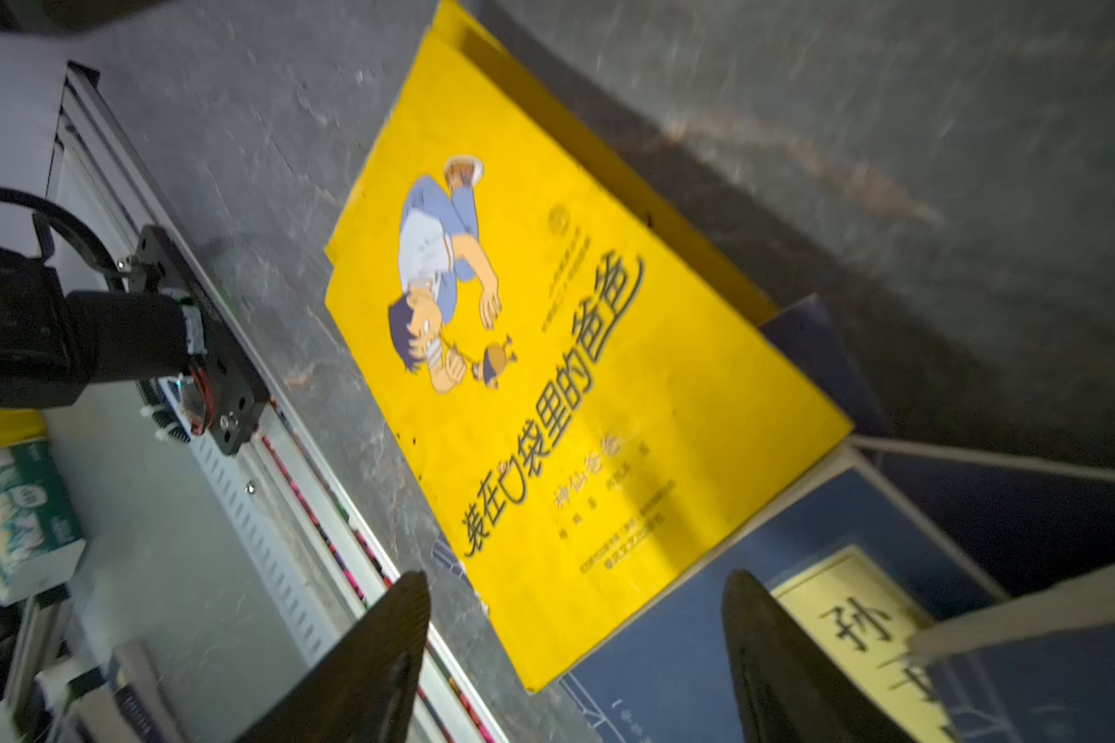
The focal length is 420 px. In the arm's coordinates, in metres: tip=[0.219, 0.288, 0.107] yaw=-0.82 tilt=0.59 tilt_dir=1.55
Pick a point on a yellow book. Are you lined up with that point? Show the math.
Yellow book: at (602, 419)
Spot straight below the gripper: (626, 519)
Error right in the picture ≈ -0.010 m
Error up in the picture ≈ 0.029 m
Picture right, in the arm's axes = (cos(yaw), sin(yaw)) = (cos(-0.82), sin(-0.82)) = (0.682, -0.731)
Picture up, in the arm's axes = (-sin(yaw), cos(yaw)) = (0.731, 0.682)
Move = error right × picture right + error up × picture up = -0.010 × (0.682, -0.731) + 0.029 × (0.731, 0.682) = (0.014, 0.027) m
New position = tip + move = (0.219, 0.288) + (0.014, 0.027) = (0.233, 0.315) m
Distance to move = √(0.014² + 0.027²) = 0.030 m
Lined up (within 0.02 m)? 0.030 ≥ 0.02, so no
